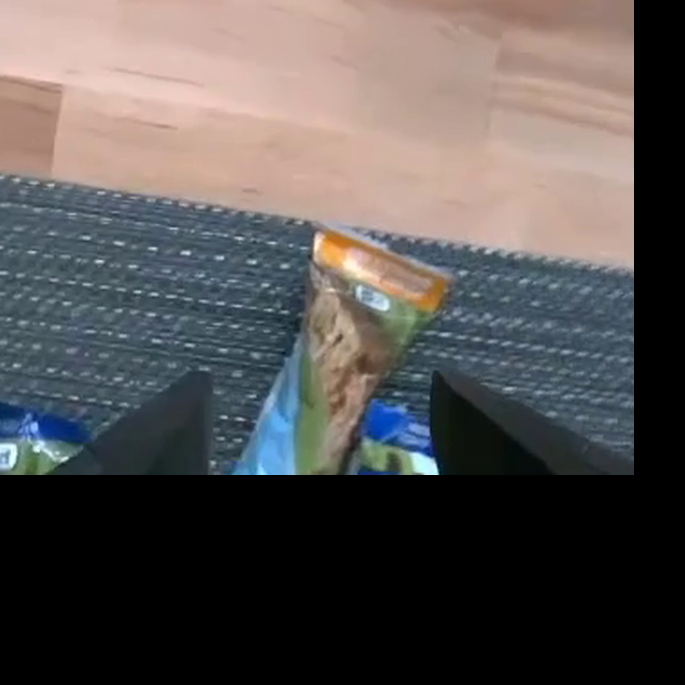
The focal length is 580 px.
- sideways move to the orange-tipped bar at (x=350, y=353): right by 1.6 centimeters
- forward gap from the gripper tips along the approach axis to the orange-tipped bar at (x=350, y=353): 6.8 centimeters
